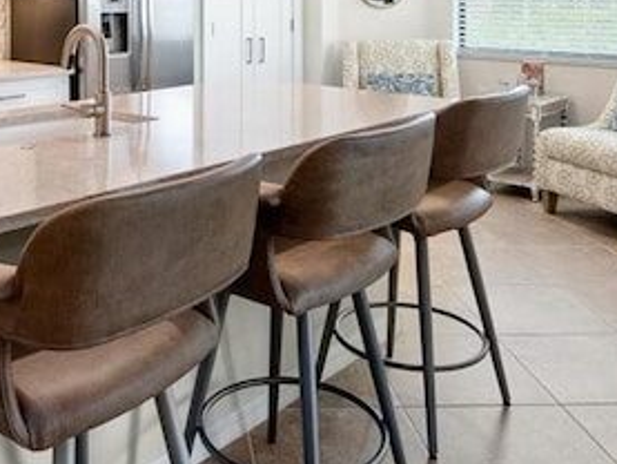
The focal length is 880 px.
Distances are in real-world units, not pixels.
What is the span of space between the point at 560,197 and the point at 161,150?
4301 mm

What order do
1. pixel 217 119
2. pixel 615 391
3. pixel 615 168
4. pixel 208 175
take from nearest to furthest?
pixel 208 175
pixel 217 119
pixel 615 391
pixel 615 168

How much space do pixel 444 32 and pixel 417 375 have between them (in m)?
4.14

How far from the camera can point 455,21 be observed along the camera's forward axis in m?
6.77

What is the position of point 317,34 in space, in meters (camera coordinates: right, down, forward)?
(0.07, -1.46, 6.42)

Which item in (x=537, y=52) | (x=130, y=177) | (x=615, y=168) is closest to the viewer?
(x=130, y=177)

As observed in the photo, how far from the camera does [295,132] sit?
234 cm

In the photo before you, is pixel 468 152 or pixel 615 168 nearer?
pixel 468 152

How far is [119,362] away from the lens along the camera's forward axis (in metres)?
1.52

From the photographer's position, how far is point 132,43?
191 inches

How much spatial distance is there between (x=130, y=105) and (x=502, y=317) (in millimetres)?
1921

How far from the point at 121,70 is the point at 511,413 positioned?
288 centimetres

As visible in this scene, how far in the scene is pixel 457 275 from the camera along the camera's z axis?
4.48m

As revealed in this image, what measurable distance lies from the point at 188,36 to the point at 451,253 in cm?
200

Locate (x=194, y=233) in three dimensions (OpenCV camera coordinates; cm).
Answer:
(-18, 0, 138)

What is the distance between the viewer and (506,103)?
103 inches

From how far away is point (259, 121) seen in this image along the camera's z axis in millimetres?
2516

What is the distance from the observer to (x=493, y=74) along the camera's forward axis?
671 centimetres

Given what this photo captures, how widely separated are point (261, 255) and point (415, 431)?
113 centimetres

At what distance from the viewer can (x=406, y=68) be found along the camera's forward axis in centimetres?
645

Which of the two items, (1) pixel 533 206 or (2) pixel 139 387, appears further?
(1) pixel 533 206

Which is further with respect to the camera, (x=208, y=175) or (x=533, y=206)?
(x=533, y=206)

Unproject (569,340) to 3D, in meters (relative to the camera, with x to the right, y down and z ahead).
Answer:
(0.99, 0.40, 3.68)
